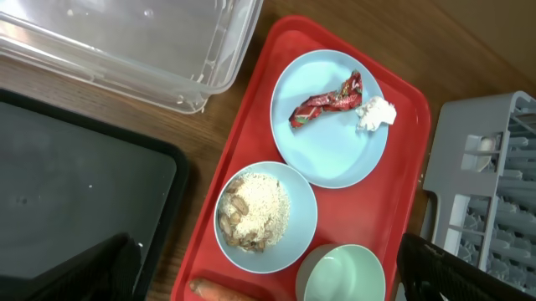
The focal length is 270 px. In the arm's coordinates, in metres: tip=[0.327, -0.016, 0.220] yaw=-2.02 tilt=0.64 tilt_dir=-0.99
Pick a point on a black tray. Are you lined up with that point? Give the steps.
Black tray: at (94, 178)
Going straight down, the gripper lands at: (194, 195)
Error right in the image ≈ -0.099 m
Error up in the image ≈ 0.020 m
Image right, in the arm's axes = (cos(yaw), sin(yaw)) = (cos(-2.02), sin(-2.02)) = (-0.434, -0.901)
Image up, in the arm's axes = (-sin(yaw), cos(yaw)) = (0.901, -0.434)
Move = error right · image right + error up · image up = -0.099 · (-0.434, -0.901) + 0.020 · (0.901, -0.434) = (0.061, 0.081) m
New position = tip + move = (0.327, -0.016) + (0.061, 0.081) = (0.388, 0.065) m
Length of the move = √(0.061² + 0.081²) = 0.101 m
Lined up (within 0.02 m)? 0.101 ≥ 0.02, so no
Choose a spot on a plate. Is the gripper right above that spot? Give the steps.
Plate: at (332, 151)
Going straight down, the gripper lands at: (194, 195)
Error right in the image ≈ 0.182 m
Error up in the image ≈ 0.057 m
Image right, in the arm's axes = (cos(yaw), sin(yaw)) = (cos(-2.02), sin(-2.02)) = (-0.434, -0.901)
Image up, in the arm's axes = (-sin(yaw), cos(yaw)) = (0.901, -0.434)
Move = error right · image right + error up · image up = 0.182 · (-0.434, -0.901) + 0.057 · (0.901, -0.434) = (-0.028, -0.189) m
New position = tip + move = (0.327, -0.016) + (-0.028, -0.189) = (0.299, -0.205) m
Length of the move = √((-0.028)² + (-0.189)²) = 0.191 m
Lined up (within 0.02 m)? 0.191 ≥ 0.02, so no
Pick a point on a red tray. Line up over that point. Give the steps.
Red tray: at (365, 209)
Going straight down, the gripper lands at: (194, 195)
Error right in the image ≈ 0.244 m
Error up in the image ≈ -0.025 m
Image right, in the arm's axes = (cos(yaw), sin(yaw)) = (cos(-2.02), sin(-2.02)) = (-0.434, -0.901)
Image up, in the arm's axes = (-sin(yaw), cos(yaw)) = (0.901, -0.434)
Move = error right · image right + error up · image up = 0.244 · (-0.434, -0.901) + (-0.025) · (0.901, -0.434) = (-0.128, -0.209) m
New position = tip + move = (0.327, -0.016) + (-0.128, -0.209) = (0.199, -0.225) m
Length of the move = √((-0.128)² + (-0.209)²) = 0.245 m
Lined up before the move (within 0.02 m)? 0.245 ≥ 0.02, so no
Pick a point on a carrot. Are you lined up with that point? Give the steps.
Carrot: at (205, 288)
Going straight down, the gripper lands at: (194, 195)
Error right in the image ≈ 0.012 m
Error up in the image ≈ -0.099 m
Image right, in the arm's axes = (cos(yaw), sin(yaw)) = (cos(-2.02), sin(-2.02)) = (-0.434, -0.901)
Image up, in the arm's axes = (-sin(yaw), cos(yaw)) = (0.901, -0.434)
Move = error right · image right + error up · image up = 0.012 · (-0.434, -0.901) + (-0.099) · (0.901, -0.434) = (-0.094, 0.032) m
New position = tip + move = (0.327, -0.016) + (-0.094, 0.032) = (0.233, 0.016) m
Length of the move = √((-0.094)² + 0.032²) = 0.099 m
Lined up (within 0.02 m)? 0.099 ≥ 0.02, so no
